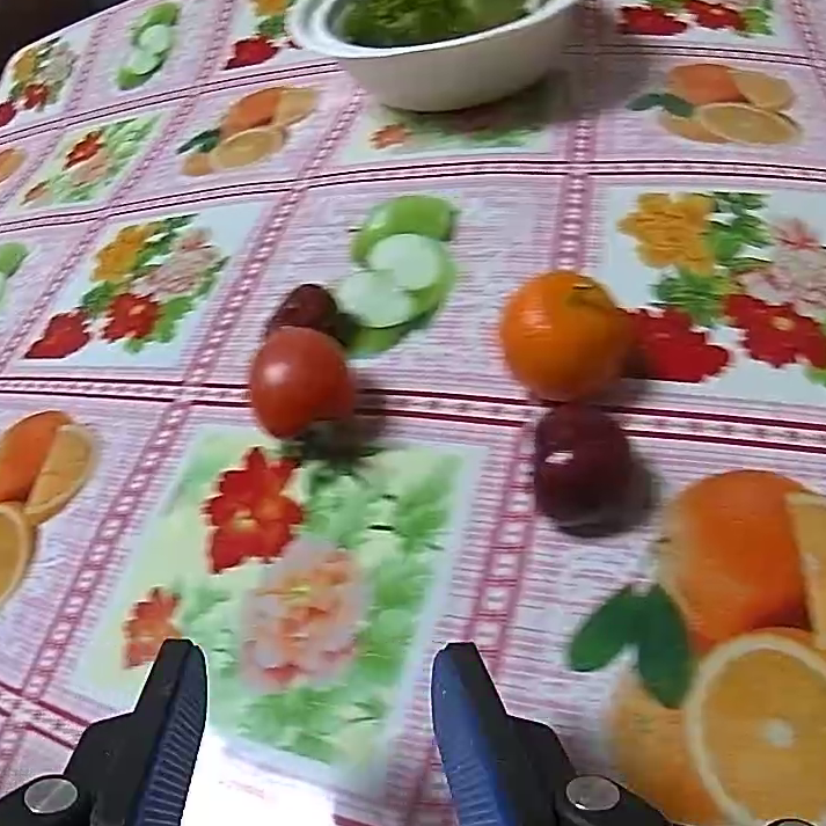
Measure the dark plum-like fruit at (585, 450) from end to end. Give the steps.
Real size ≈ 2.9 cm
Edges: (585, 403), (585, 526)
Apparent size = 526 - 403 = 123 px
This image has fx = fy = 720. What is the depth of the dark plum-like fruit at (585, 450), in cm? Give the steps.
Distance from the camera = focal length · real size / apparent size = 720 · 2.9 / 123 = 17.0 cm
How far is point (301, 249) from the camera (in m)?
0.273
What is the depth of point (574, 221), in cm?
22.9
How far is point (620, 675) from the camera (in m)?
0.142
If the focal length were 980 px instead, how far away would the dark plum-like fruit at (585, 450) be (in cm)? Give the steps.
Distance from the camera = focal length · real size / apparent size = 980 · 2.9 / 123 = 23.1 cm
